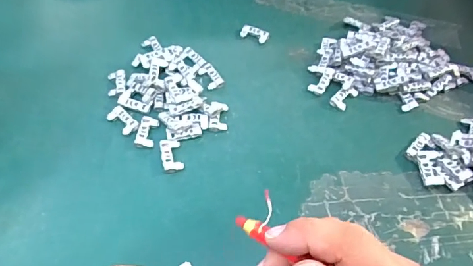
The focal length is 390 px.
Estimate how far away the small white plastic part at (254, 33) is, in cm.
42.3
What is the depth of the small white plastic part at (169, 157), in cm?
32.7
